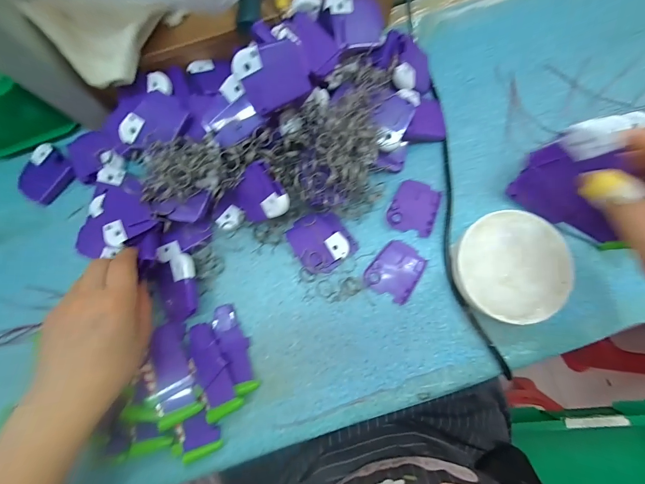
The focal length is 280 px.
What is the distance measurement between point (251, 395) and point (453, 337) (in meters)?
0.214

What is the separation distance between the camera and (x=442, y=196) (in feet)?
1.023

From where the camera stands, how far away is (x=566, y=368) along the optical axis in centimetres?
98.4

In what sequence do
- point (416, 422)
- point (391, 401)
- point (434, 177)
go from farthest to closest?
point (416, 422)
point (434, 177)
point (391, 401)

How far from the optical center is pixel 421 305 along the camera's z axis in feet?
0.971

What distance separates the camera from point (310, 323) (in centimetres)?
29.7

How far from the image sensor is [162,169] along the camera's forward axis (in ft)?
0.792

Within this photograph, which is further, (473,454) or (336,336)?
(473,454)

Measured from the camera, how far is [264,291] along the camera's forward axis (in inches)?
12.05

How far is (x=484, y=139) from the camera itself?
324mm

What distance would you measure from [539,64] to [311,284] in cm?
37.2

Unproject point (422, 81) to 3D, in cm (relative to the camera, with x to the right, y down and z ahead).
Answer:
(11.7, -18.8, 33.1)

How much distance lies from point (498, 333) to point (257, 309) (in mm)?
246

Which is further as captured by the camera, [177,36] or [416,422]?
[416,422]

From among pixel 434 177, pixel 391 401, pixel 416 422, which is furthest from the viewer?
pixel 416 422

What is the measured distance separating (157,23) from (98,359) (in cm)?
31.1

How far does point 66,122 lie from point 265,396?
0.379 meters

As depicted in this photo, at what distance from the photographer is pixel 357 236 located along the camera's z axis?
31.2 centimetres

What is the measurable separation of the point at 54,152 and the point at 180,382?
0.298 meters

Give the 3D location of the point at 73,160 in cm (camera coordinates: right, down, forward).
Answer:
(-28.2, -9.2, 32.0)

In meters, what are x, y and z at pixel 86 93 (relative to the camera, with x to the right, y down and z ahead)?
(-0.243, -0.152, 0.292)

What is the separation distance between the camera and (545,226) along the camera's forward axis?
0.916ft

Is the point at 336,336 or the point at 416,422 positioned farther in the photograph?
the point at 416,422
